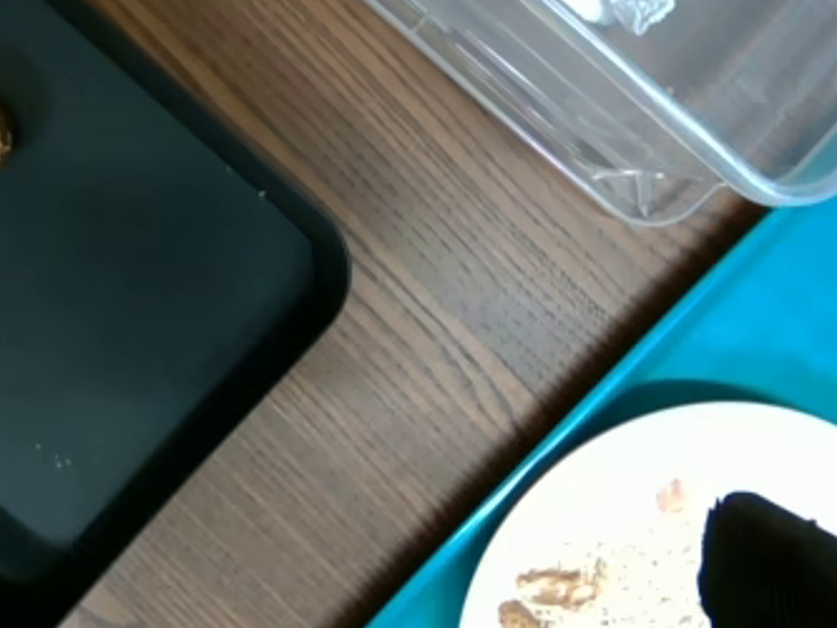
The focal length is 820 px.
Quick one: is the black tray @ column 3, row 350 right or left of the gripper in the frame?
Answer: left
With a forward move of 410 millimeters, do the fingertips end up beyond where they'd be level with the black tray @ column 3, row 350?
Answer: yes
